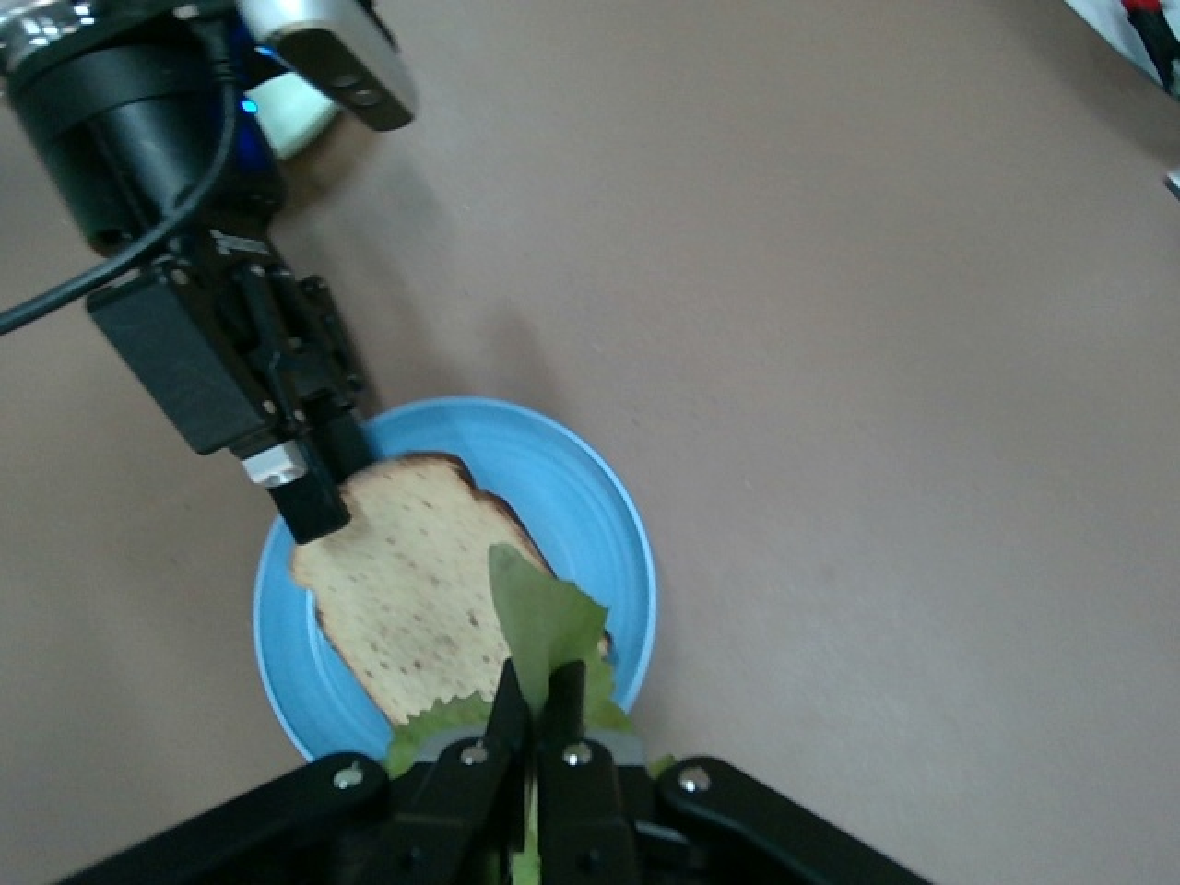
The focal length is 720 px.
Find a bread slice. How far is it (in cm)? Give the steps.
Pixel: (399, 579)
Edges: (336, 649), (517, 519)
Apparent size = sqrt((517 - 336)^2 + (649 - 519)^2) = 223 px
Real size: about 9.6 cm
Depth = focal length * real size / apparent size = 720 * 9.6 / 223 = 31.0 cm
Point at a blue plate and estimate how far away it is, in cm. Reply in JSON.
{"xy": [579, 515], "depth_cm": 35.8}
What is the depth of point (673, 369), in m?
0.38
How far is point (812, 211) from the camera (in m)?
0.39
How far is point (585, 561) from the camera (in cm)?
35.5
